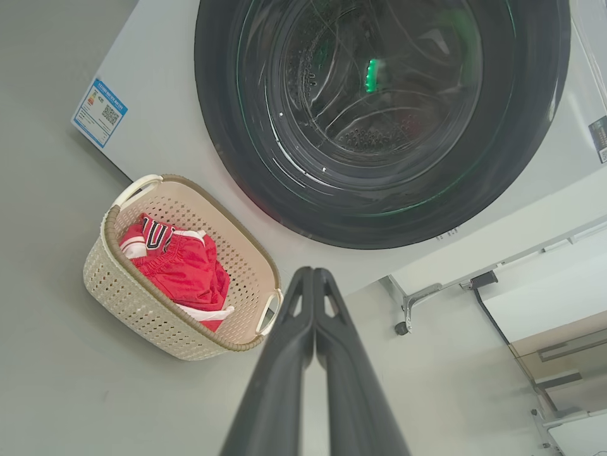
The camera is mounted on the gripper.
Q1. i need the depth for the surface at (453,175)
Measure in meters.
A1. Somewhere near 0.439 meters.

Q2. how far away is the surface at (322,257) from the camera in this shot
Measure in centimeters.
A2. Around 58.1 centimeters.

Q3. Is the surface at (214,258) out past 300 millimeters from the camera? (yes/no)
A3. Yes.

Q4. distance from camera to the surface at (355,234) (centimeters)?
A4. Depth: 49.7 centimeters.

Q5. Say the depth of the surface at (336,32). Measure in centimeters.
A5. That's 45.6 centimeters.

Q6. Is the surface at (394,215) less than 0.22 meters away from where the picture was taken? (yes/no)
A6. No.

